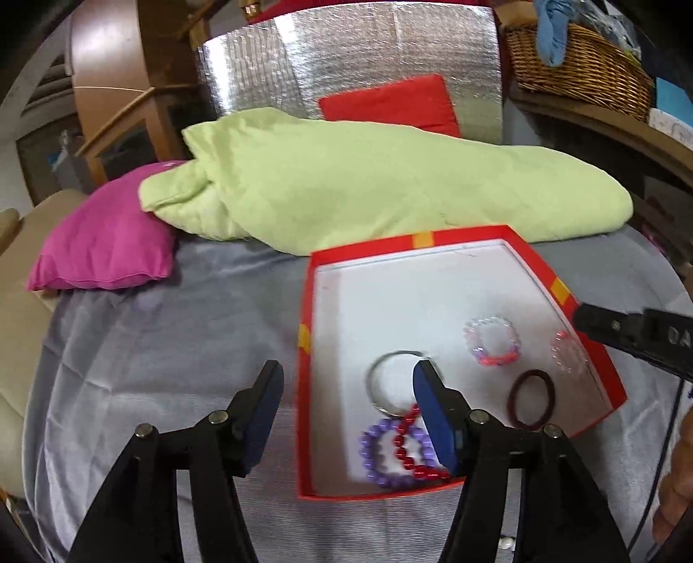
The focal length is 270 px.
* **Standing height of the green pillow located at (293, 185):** 209 millimeters
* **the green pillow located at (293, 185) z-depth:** 305 millimeters
